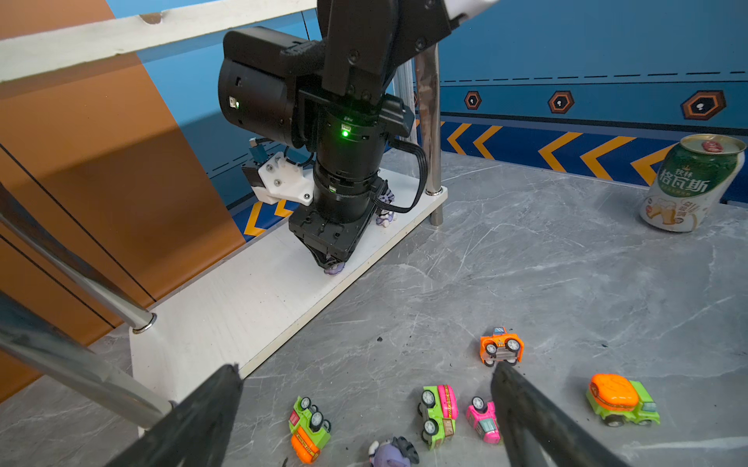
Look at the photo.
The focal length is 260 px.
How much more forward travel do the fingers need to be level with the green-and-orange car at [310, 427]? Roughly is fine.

About 9 centimetres

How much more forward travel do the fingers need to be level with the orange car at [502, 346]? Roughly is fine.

About 14 centimetres

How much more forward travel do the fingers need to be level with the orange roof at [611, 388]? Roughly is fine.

About 9 centimetres

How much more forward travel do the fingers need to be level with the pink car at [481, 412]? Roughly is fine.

About 9 centimetres

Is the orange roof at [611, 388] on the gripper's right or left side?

Right

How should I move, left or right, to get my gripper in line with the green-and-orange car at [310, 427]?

Left

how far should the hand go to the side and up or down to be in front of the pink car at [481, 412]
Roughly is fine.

11 centimetres right, then 17 centimetres down

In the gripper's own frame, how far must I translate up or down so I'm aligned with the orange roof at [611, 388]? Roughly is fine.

14 centimetres down

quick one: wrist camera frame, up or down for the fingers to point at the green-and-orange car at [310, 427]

Down

